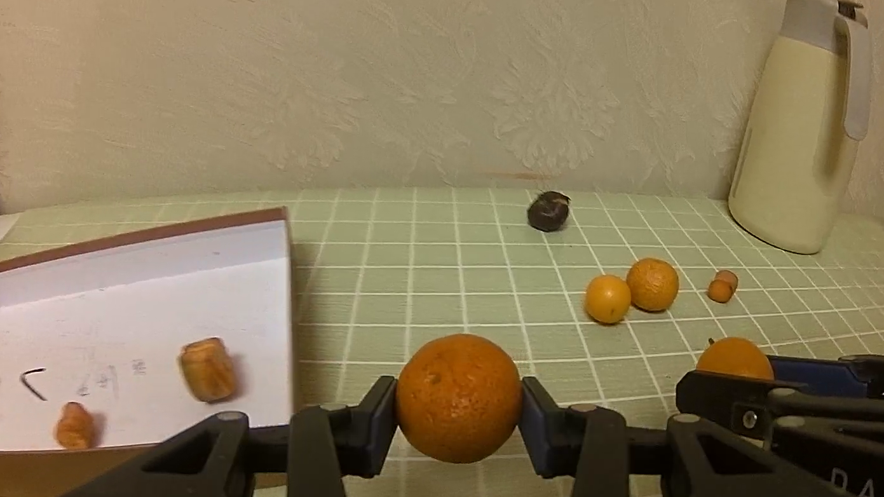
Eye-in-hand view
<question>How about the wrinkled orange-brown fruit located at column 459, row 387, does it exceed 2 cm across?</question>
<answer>yep</answer>
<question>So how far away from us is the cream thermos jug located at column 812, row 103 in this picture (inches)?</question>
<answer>Looks like 13.2 in.</answer>
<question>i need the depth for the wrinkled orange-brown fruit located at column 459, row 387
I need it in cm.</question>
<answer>It's about 13.2 cm away.</answer>
